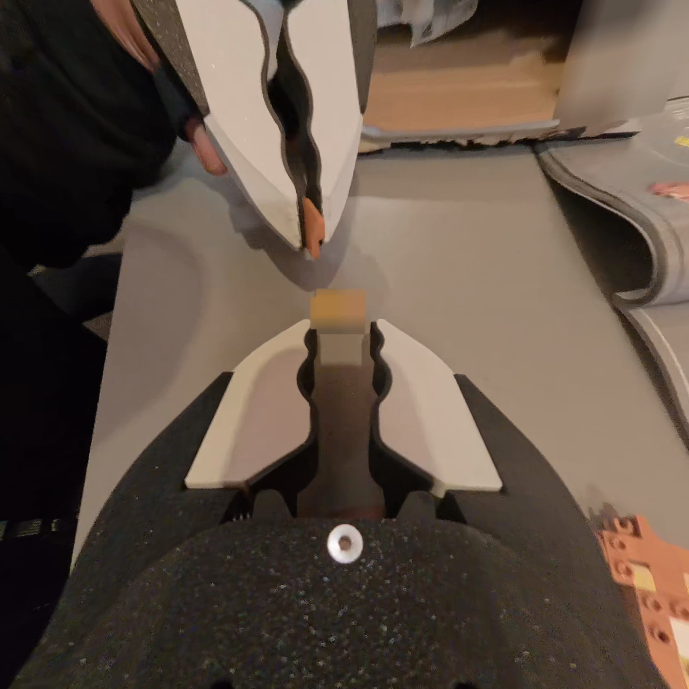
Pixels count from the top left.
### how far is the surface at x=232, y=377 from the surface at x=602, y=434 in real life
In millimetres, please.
173 millimeters

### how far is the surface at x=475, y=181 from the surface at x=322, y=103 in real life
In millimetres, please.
140 millimeters

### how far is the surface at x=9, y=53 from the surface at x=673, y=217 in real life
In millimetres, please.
362 millimeters

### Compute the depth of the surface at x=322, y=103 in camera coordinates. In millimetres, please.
117 millimeters

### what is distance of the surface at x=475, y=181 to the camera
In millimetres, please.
209 millimeters

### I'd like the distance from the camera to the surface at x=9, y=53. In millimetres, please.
162 millimeters

